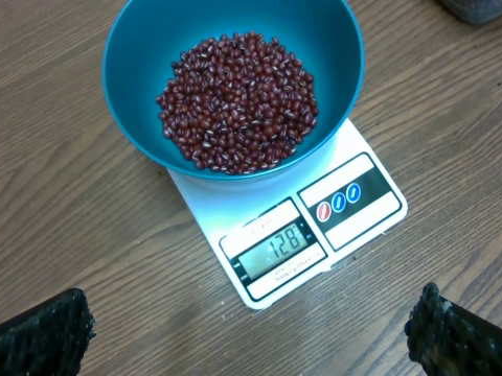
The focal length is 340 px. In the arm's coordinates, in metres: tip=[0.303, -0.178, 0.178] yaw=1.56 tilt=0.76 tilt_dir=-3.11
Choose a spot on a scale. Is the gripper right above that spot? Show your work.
Scale: pixel (287, 220)
Going straight down, the gripper lands at: (264, 299)
Gap right in the picture ≈ 0.018 m
Gap up in the picture ≈ 0.059 m
Picture right, in the arm's axes = (cos(yaw), sin(yaw)) = (cos(1.56), sin(1.56)) = (0.011, 1.000)
Picture up, in the arm's axes = (-sin(yaw), cos(yaw)) = (-1.000, 0.011)
Move = gap right × picture right + gap up × picture up = 0.018 × (0.011, 1.000) + 0.059 × (-1.000, 0.011) = (-0.059, 0.019) m
New position = tip + move = (0.303, -0.178) + (-0.059, 0.019) = (0.244, -0.159) m
Distance to move = √((-0.059)² + 0.019²) = 0.062 m
Lined up (within 0.02 m)? 0.062 ≥ 0.02, so no
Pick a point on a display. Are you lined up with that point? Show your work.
Display: pixel (281, 245)
Going straight down, the gripper lands at: (264, 299)
Gap right in the picture ≈ 0.014 m
Gap up in the picture ≈ 0.039 m
Picture right, in the arm's axes = (cos(yaw), sin(yaw)) = (cos(1.56), sin(1.56)) = (0.011, 1.000)
Picture up, in the arm's axes = (-sin(yaw), cos(yaw)) = (-1.000, 0.011)
Move = gap right × picture right + gap up × picture up = 0.014 × (0.011, 1.000) + 0.039 × (-1.000, 0.011) = (-0.039, 0.014) m
New position = tip + move = (0.303, -0.178) + (-0.039, 0.014) = (0.264, -0.164) m
Distance to move = √((-0.039)² + 0.014²) = 0.041 m
Lined up (within 0.02 m)? 0.041 ≥ 0.02, so no
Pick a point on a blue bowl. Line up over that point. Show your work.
Blue bowl: pixel (161, 26)
Going straight down, the gripper lands at: (264, 299)
Gap right in the picture ≈ -0.077 m
Gap up in the picture ≈ 0.196 m
Picture right, in the arm's axes = (cos(yaw), sin(yaw)) = (cos(1.56), sin(1.56)) = (0.011, 1.000)
Picture up, in the arm's axes = (-sin(yaw), cos(yaw)) = (-1.000, 0.011)
Move = gap right × picture right + gap up × picture up = -0.077 × (0.011, 1.000) + 0.196 × (-1.000, 0.011) = (-0.197, -0.075) m
New position = tip + move = (0.303, -0.178) + (-0.197, -0.075) = (0.106, -0.253) m
Distance to move = √((-0.197)² + (-0.075)²) = 0.211 m
Already lined up (within 0.02 m)? 0.211 ≥ 0.02, so no
